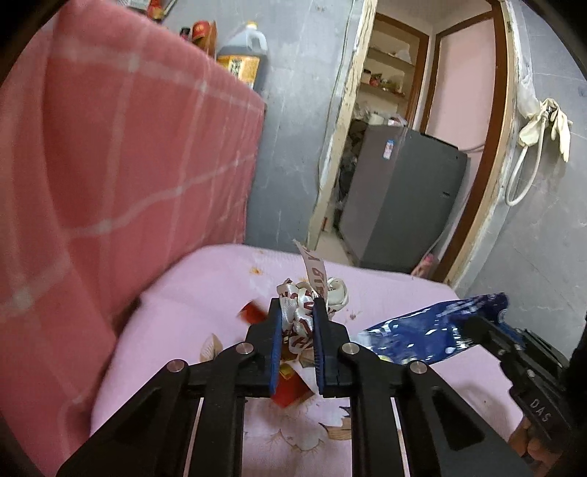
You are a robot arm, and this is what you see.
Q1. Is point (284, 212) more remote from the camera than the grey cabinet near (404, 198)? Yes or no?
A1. No.

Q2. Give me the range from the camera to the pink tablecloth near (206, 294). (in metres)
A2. It's 0.214 m away.

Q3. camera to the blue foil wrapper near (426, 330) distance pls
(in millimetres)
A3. It's 131 mm away.

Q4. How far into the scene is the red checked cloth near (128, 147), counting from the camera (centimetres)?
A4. Close to 10.4 cm.

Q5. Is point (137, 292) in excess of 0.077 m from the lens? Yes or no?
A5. Yes.

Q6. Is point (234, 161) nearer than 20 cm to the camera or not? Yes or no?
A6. No.

